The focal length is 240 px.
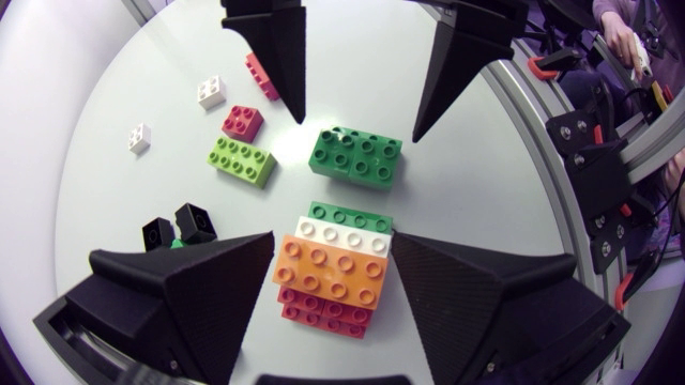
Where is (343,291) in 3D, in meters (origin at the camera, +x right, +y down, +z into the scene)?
(0.006, 0.064, 0.122)

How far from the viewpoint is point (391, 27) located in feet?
0.91

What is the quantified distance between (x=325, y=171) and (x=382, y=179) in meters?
0.04

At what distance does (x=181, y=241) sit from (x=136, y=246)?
116 millimetres

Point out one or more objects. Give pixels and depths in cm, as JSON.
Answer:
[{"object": "lime brick", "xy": [241, 159], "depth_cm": 21.1}]

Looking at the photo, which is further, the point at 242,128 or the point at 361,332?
the point at 242,128

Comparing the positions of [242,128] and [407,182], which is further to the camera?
[242,128]

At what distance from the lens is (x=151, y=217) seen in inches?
8.90

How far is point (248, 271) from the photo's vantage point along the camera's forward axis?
9.3 cm

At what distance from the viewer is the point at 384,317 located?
0.16 m

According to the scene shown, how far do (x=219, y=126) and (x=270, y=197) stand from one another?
0.11 meters

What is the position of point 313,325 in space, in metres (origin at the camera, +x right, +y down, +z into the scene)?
(-0.013, 0.109, 0.150)

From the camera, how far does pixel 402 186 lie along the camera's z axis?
0.653 feet

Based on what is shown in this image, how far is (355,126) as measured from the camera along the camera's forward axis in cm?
22.7

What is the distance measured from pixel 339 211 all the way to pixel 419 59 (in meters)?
0.20

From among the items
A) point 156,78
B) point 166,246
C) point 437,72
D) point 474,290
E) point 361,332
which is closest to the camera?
point 474,290

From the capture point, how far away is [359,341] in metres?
0.16

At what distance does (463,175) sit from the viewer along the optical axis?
19.4 centimetres
